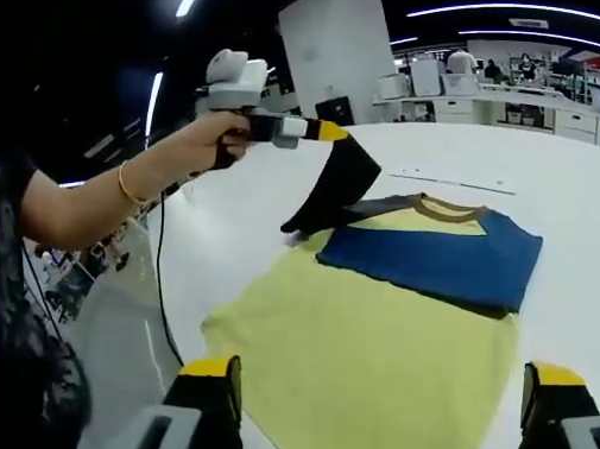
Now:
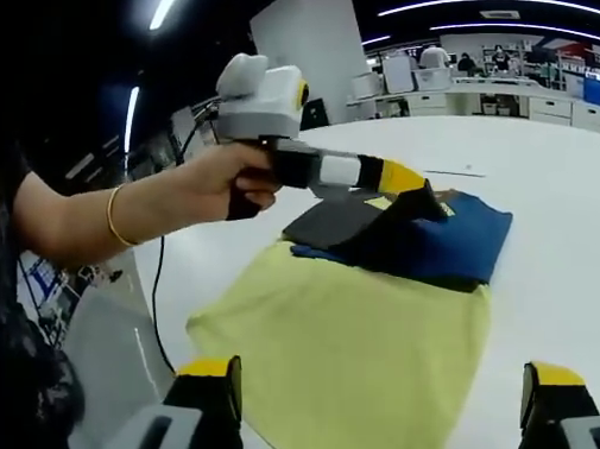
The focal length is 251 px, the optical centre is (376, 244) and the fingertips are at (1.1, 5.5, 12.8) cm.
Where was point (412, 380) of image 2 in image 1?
[436, 401]
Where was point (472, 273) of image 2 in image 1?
[502, 299]
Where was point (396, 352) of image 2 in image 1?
[420, 372]
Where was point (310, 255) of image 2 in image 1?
[336, 265]
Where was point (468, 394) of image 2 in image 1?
[492, 420]
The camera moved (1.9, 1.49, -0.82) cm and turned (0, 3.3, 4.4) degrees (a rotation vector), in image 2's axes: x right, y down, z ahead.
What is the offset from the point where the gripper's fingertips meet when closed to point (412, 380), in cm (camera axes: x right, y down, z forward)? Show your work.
Match in image 1: (436, 401)
Lens distortion: too large to triangulate
Depth: about 19.1 cm
Right of the camera: about 3.1 cm
Down from the camera: about 11.6 cm
From the fingertips = (right, down, depth) - fingertips = (3.1, 11.6, 19.1) - (1.1, 5.5, 12.8) = (2.0, 6.1, 6.3) cm
Is that point where the fingertips would close? no
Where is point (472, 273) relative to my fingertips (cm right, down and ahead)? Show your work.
Match in image 1: (502, 299)
Lens distortion: too large to triangulate
Depth: about 26.1 cm
Right of the camera: about 10.5 cm
Down from the camera: about 3.2 cm
From the fingertips = (right, down, depth) - fingertips = (10.5, 3.2, 26.1) - (1.1, 5.5, 12.8) = (9.4, -2.3, 13.3) cm
Is that point where the fingertips would close? no
